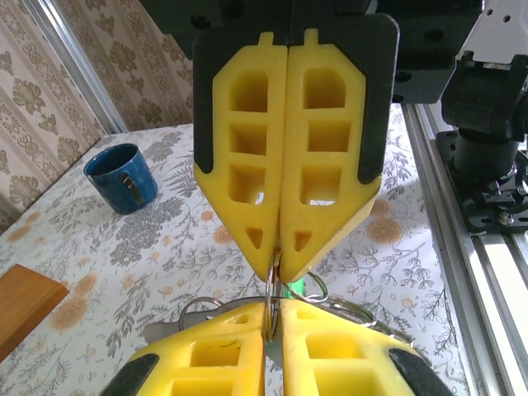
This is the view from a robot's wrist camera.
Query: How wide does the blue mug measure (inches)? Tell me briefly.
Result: The blue mug: about 3.2 inches.
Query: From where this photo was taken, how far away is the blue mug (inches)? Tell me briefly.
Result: It's roughly 18.7 inches from the lens.
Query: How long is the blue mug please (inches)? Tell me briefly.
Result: Probably 4.6 inches.
